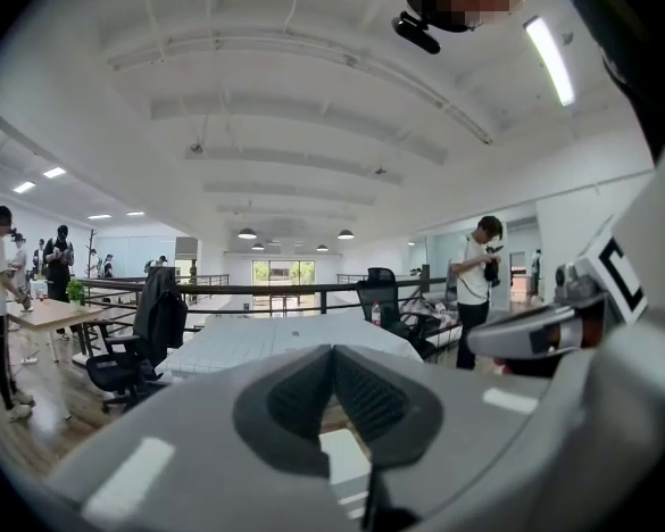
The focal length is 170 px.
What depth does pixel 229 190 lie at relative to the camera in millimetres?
3874

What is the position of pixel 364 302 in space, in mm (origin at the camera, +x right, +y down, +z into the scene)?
(294, 343, 1555)

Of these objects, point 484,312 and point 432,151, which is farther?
point 432,151

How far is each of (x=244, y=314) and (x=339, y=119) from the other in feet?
10.205

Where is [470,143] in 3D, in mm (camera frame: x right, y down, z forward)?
(2737, -2382, 2393)

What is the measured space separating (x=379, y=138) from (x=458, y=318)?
10.007ft

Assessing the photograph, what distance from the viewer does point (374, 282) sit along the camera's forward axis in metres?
1.662

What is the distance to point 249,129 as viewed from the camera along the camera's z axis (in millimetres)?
2294

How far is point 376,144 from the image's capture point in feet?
9.575

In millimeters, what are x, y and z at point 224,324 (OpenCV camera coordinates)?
(-773, 428, 1079)

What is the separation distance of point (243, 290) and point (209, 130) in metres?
2.933

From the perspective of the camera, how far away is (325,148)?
307.6 cm

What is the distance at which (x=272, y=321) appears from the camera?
125.5 cm

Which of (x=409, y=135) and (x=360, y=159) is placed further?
(x=360, y=159)

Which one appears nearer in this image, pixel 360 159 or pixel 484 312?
pixel 484 312

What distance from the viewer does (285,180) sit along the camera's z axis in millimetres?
4034

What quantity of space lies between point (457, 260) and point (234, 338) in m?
1.806

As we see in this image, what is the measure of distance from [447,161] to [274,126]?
3700mm

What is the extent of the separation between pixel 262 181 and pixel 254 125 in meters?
1.791

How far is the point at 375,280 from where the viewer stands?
1.661 m

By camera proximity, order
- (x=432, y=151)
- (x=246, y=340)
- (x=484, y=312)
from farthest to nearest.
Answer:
(x=432, y=151) > (x=484, y=312) > (x=246, y=340)

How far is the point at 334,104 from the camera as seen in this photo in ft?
6.526

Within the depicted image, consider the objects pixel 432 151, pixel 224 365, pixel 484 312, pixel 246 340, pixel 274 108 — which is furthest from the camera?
pixel 432 151
